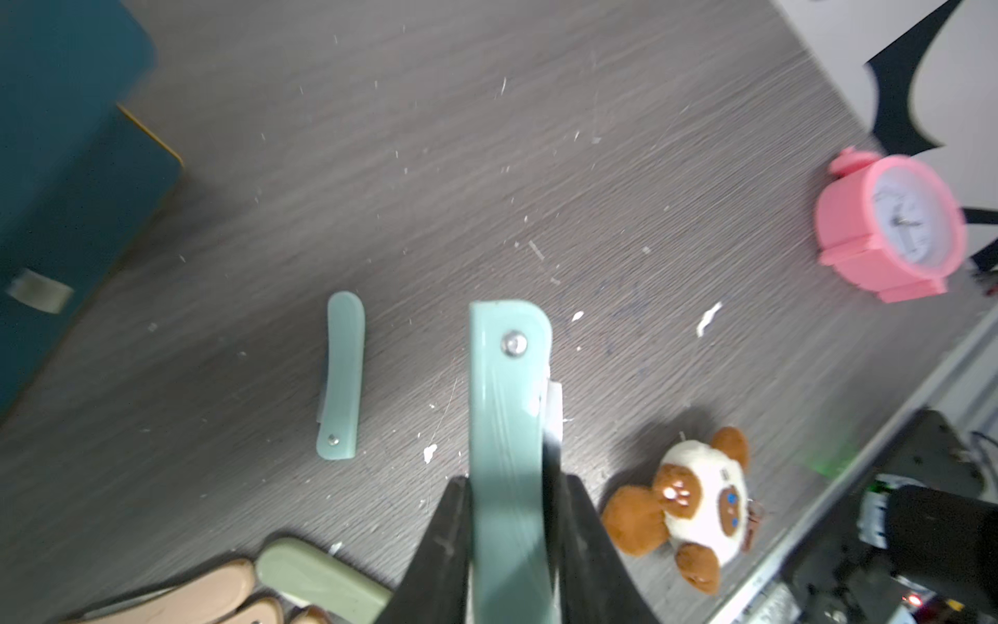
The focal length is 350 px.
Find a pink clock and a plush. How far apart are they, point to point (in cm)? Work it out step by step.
Pink clock: at (889, 215), depth ≈ 32.1 cm
Plush: at (691, 510), depth ≈ 21.9 cm
Offset in the image plane ≈ 30.8 cm
Depth offset = 32.1 − 21.9 = 10.2 cm
Total distance = √(offset in the image plane² + depth offset²) = √(30.8² + 10.2²) = 32.4 cm
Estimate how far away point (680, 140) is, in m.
0.332
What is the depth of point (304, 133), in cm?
26.3
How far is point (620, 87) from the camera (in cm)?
33.2
